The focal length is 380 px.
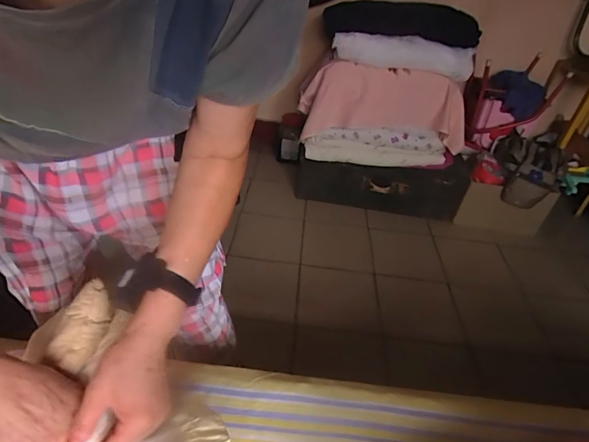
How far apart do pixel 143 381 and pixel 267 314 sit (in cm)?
100.9

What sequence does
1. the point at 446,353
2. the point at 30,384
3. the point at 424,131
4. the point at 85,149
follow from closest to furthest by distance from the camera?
the point at 30,384 → the point at 85,149 → the point at 446,353 → the point at 424,131

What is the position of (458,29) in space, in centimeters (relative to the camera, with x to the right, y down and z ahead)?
(58.5, -68.2, 135.4)

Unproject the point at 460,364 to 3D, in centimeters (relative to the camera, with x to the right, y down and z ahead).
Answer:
(55.4, 47.9, 126.7)

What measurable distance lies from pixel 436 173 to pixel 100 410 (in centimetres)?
151.0

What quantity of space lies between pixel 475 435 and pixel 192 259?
0.54 meters

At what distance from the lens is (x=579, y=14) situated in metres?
1.50

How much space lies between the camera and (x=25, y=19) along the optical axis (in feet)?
0.74

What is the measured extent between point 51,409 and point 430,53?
4.760 ft

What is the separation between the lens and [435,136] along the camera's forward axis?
1.45 meters

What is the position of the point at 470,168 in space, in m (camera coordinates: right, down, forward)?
(0.746, -0.222, 1.608)

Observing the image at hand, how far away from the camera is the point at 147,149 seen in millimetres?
602

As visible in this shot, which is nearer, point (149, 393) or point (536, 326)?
point (149, 393)

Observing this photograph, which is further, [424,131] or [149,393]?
[424,131]

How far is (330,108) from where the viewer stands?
58.59 inches

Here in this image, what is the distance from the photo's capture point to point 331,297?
143.0 cm

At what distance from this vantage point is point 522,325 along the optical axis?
4.737 feet

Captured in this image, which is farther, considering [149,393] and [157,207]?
[157,207]

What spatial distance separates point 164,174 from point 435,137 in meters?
1.15

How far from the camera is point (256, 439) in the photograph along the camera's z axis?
57.9 cm

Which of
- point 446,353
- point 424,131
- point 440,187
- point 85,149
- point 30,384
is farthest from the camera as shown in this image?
point 440,187

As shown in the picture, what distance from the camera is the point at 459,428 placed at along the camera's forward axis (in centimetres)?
62.4

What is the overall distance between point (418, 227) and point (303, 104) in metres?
0.72
